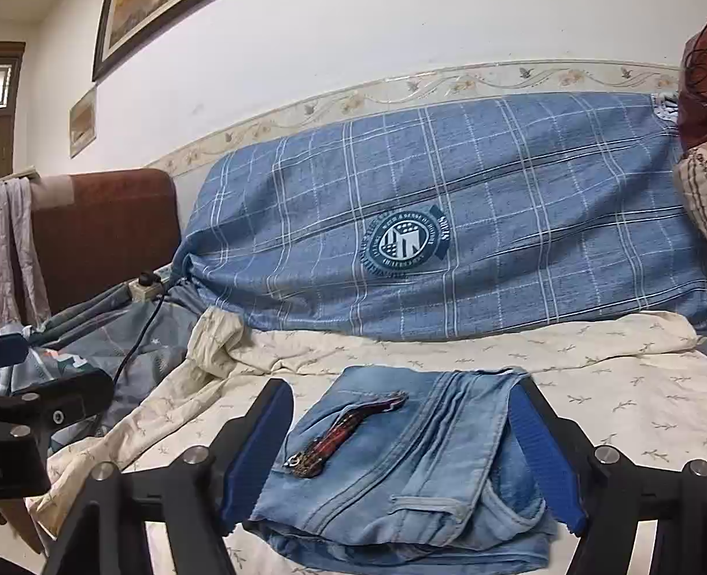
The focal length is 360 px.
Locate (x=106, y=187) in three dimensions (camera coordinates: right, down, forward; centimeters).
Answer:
(-76.5, -29.4, 86.1)

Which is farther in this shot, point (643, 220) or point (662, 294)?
point (643, 220)

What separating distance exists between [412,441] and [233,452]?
0.201 metres

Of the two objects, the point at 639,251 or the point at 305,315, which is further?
the point at 305,315

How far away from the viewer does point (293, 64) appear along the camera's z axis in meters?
0.916

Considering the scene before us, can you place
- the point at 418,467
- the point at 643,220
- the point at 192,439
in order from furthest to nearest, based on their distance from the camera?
the point at 643,220 → the point at 192,439 → the point at 418,467

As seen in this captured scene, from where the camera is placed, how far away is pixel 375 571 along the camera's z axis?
7.46 inches

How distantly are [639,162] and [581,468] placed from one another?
0.630 metres

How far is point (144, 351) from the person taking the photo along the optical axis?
0.542 meters

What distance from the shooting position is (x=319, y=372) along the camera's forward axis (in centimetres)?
54.7

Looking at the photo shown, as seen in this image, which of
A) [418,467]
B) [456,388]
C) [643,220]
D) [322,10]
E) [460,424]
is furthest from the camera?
[322,10]

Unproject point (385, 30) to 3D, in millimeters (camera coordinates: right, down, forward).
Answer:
(67, -721, 806)

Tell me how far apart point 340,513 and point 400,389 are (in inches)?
5.52

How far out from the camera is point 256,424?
94 mm

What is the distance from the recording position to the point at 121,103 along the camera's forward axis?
1.182 metres

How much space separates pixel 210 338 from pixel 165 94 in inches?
43.49

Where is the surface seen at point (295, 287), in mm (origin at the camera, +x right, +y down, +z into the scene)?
(-103, 0, 632)

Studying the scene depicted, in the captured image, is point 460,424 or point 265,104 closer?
point 460,424

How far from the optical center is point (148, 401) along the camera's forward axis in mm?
459

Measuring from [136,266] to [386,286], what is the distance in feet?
2.804

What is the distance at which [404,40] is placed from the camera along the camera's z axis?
2.624 ft

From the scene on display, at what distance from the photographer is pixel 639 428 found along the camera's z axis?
22.8cm

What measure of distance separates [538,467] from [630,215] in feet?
1.916
